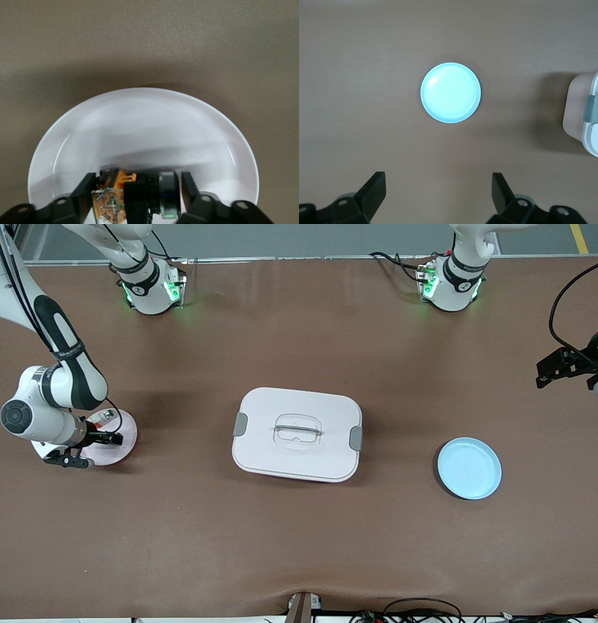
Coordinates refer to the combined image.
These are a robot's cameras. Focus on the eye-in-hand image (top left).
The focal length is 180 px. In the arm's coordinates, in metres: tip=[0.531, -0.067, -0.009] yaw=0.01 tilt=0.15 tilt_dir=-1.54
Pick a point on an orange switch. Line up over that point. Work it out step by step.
Orange switch: at (122, 192)
Spot straight below the gripper: (138, 178)
Error right in the image ≈ -0.011 m
Error up in the image ≈ 0.006 m (measured parallel to the ground, though from here the point appears below the landing spot)
Image right, in the arm's axes = (cos(yaw), sin(yaw)) = (cos(0.01), sin(0.01)) = (1.000, 0.010)
Image up, in the arm's axes = (-sin(yaw), cos(yaw)) = (-0.010, 1.000)
Move = error right × image right + error up × image up = -0.011 × (1.000, 0.010) + 0.006 × (-0.010, 1.000) = (-0.011, 0.006) m
New position = tip + move = (0.531, -0.067) + (-0.011, 0.006) = (0.520, -0.061) m
Distance to move = √((-0.011)² + 0.006²) = 0.013 m
Lined up before the move (within 0.02 m)? 0.013 < 0.02, so yes
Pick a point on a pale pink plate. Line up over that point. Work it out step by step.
Pale pink plate: at (141, 125)
Spot straight below the gripper: (138, 178)
Error right in the image ≈ 0.004 m
Error up in the image ≈ 0.052 m
Image right, in the arm's axes = (cos(yaw), sin(yaw)) = (cos(0.01), sin(0.01)) = (1.000, 0.010)
Image up, in the arm's axes = (-sin(yaw), cos(yaw)) = (-0.010, 1.000)
Move = error right × image right + error up × image up = 0.004 × (1.000, 0.010) + 0.052 × (-0.010, 1.000) = (0.003, 0.052) m
New position = tip + move = (0.531, -0.067) + (0.003, 0.052) = (0.534, -0.015) m
Distance to move = √(0.003² + 0.052²) = 0.052 m
Lined up before the move (within 0.02 m)? 0.052 ≥ 0.02, so no
